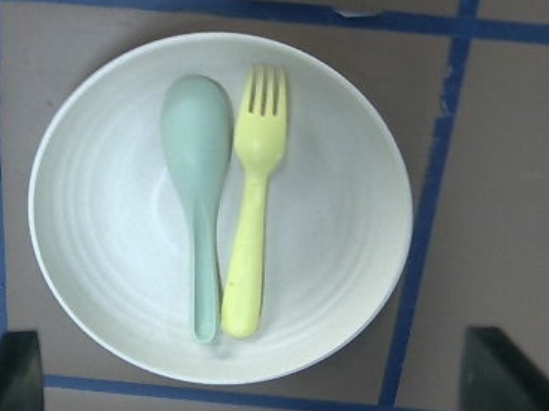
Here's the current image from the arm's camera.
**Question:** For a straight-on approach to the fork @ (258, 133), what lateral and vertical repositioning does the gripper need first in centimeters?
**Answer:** right 1.3 cm, up 1.8 cm

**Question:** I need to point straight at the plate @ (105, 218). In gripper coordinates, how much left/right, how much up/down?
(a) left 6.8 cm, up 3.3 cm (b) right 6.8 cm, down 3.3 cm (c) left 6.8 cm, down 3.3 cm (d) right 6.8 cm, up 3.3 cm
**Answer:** c

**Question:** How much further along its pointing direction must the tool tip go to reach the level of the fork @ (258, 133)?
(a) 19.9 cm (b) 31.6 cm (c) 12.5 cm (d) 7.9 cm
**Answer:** a

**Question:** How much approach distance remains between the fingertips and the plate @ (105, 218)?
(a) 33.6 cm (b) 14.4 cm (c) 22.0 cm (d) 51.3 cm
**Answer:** c

